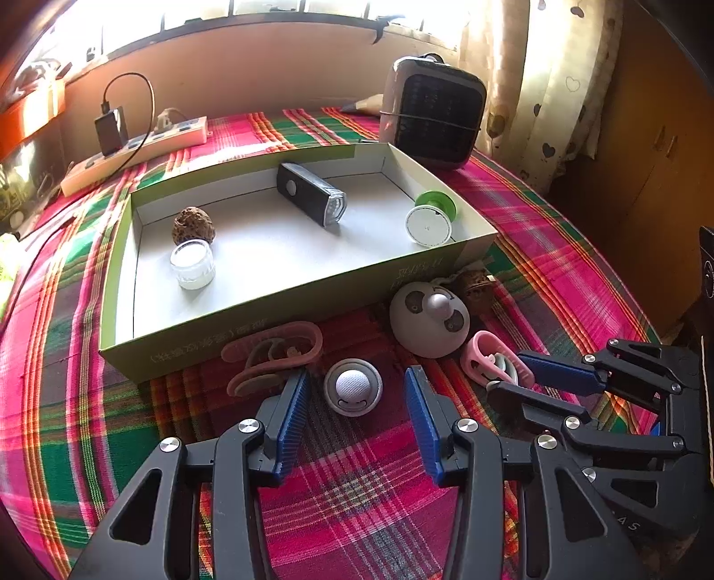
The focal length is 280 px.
farther of point (x=529, y=297) and point (x=184, y=392) = point (x=529, y=297)
point (x=198, y=463) depth estimate (centimetres) = 6
distance camera to point (x=176, y=228) (centimetres) = 15
3D distance between point (x=184, y=392) and point (x=176, y=228) (centimetres) = 10
point (x=393, y=138) depth value (centimetres) = 26
point (x=581, y=254) depth (centimetres) = 25
